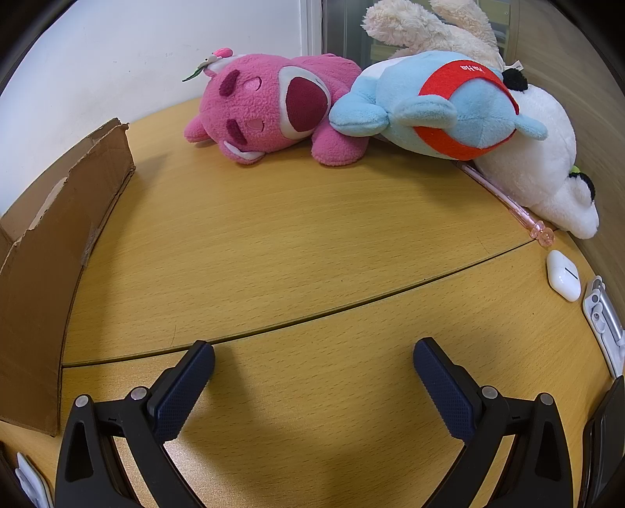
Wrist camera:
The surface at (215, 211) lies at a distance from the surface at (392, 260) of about 13.7 centimetres.
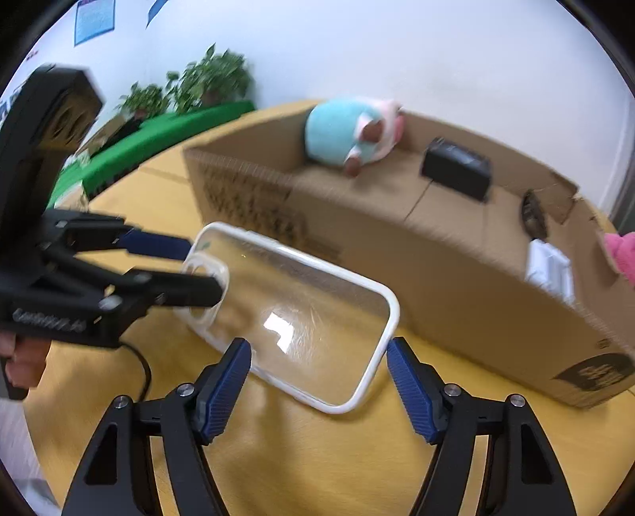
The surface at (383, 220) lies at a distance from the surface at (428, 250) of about 2.5 centimetres.
